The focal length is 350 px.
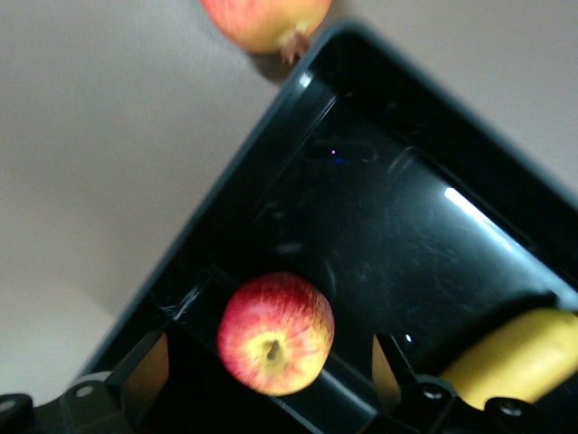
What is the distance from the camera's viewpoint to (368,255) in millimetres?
252

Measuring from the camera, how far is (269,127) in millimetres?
151

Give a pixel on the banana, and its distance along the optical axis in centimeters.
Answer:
(519,356), 21.5 centimeters

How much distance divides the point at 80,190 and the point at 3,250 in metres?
0.098

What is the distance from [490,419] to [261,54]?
23.1 cm

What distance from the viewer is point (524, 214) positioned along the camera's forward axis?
199 millimetres

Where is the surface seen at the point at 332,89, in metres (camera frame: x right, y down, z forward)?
(0.026, -0.084, 0.224)

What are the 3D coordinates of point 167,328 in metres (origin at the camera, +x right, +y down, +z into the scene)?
(-0.099, 0.085, 0.276)

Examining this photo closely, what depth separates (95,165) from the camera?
0.270 meters

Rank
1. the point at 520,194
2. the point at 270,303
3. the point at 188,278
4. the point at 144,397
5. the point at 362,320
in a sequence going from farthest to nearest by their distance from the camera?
the point at 362,320 > the point at 188,278 > the point at 270,303 > the point at 520,194 > the point at 144,397

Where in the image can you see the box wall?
(227, 208)

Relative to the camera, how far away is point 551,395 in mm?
256

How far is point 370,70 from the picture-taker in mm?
163

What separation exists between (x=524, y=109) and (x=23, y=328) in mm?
433

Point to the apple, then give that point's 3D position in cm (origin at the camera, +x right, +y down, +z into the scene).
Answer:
[275,333], at (-1.0, 6.4, 20.0)

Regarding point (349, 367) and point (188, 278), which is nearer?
point (188, 278)

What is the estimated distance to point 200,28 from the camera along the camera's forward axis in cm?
23.8

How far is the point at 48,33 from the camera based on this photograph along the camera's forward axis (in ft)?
0.834

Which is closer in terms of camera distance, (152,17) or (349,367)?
(152,17)

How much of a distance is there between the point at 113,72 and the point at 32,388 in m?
0.296
